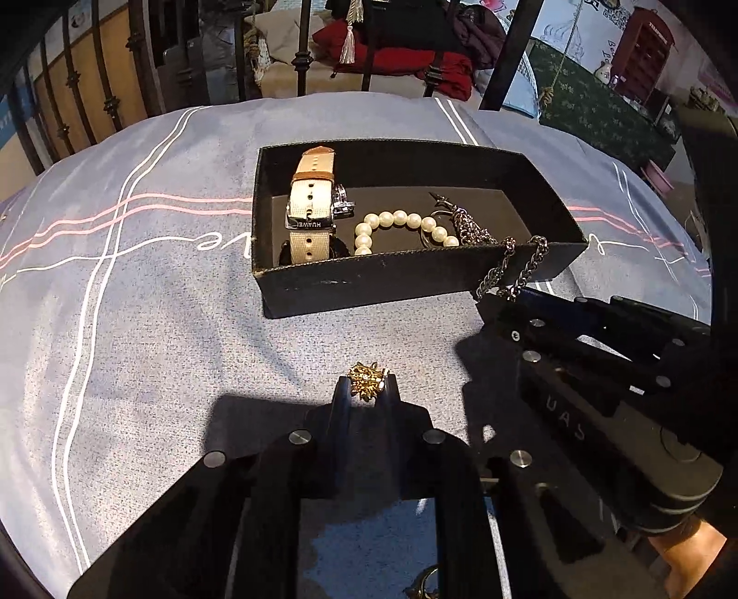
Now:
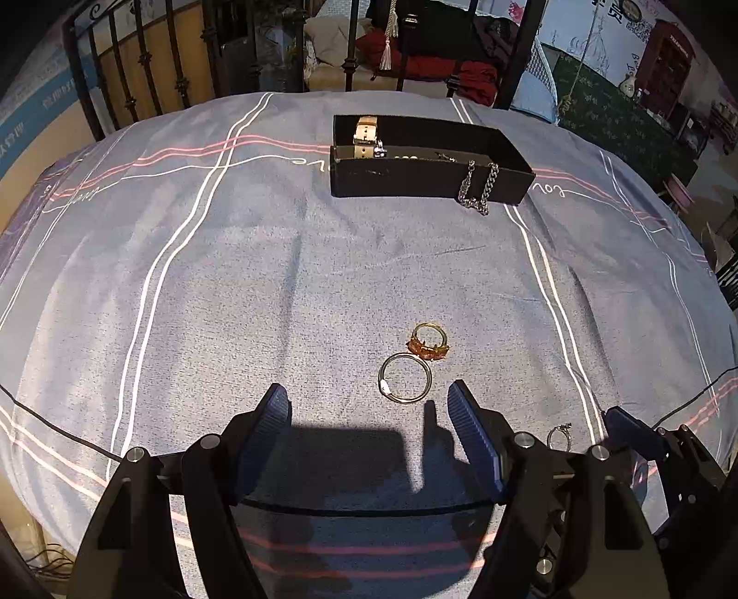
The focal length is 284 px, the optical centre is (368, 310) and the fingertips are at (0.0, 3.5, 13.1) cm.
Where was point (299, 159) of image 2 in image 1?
[210, 237]
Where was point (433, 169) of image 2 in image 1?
[441, 258]
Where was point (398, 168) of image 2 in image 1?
[378, 268]
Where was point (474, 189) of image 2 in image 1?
[505, 278]
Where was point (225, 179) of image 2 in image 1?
[110, 287]
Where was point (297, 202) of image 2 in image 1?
[204, 344]
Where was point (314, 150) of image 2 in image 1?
[236, 211]
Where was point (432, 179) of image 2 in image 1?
[438, 273]
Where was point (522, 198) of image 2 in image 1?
[562, 271]
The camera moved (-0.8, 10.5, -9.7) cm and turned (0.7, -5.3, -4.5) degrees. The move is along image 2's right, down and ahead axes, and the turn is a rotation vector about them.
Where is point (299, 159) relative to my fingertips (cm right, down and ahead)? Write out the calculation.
Match in image 1: (210, 237)
Lens distortion: too large to triangulate
Depth by eye ≈ 25.7 cm
Right of the camera ≈ -7.1 cm
Down from the camera ≈ -15.6 cm
From the fingertips = (right, down, depth) − fingertips = (-7.1, -15.6, 25.7) − (0.0, 3.5, 13.1) = (-7.1, -19.1, 12.6) cm
If I closed now, would that point be between the fingertips? no
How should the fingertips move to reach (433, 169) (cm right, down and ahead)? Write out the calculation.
Match in image 1: (441, 258)
Lens distortion: too large to triangulate
Depth by eye ≈ 22.1 cm
Right of the camera ≈ 5.7 cm
Down from the camera ≈ -12.4 cm
From the fingertips = (right, down, depth) − fingertips = (5.7, -12.4, 22.1) − (0.0, 3.5, 13.1) = (5.7, -15.9, 9.0) cm
If I closed now, would that point be between the fingertips? no
